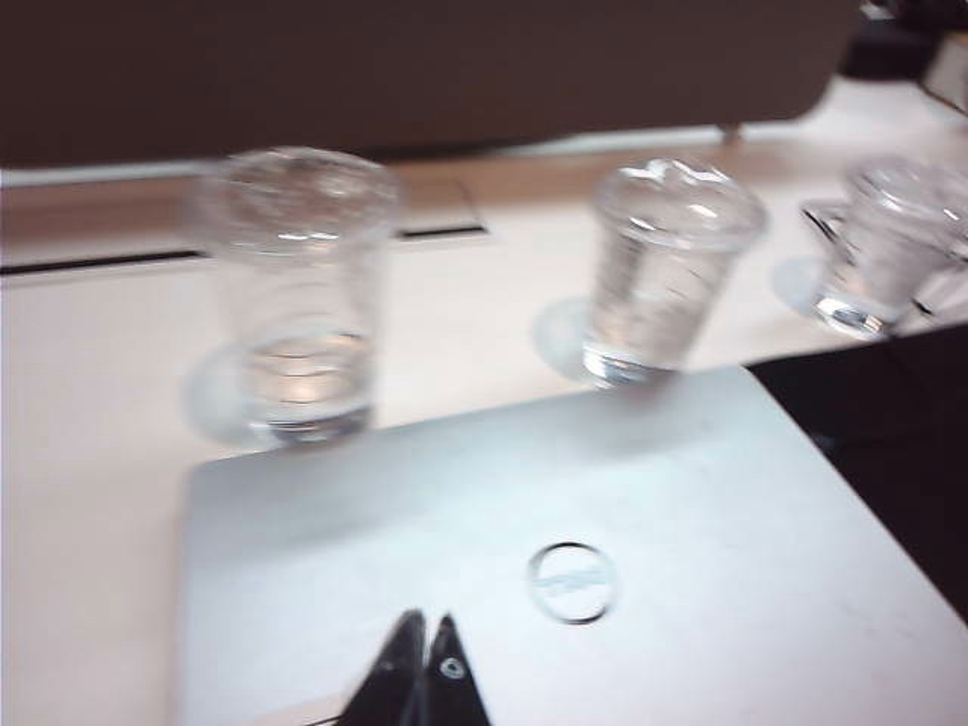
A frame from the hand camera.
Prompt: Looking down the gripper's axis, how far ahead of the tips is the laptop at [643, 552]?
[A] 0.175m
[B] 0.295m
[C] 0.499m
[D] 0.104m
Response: A

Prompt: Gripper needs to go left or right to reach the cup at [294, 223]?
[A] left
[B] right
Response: A

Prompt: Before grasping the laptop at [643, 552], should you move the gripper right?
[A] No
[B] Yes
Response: B

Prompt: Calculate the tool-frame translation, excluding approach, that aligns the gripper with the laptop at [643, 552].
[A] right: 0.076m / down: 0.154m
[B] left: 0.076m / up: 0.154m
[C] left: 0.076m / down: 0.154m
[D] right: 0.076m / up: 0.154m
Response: A

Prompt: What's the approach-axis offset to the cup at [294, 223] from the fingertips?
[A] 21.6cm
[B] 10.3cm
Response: A

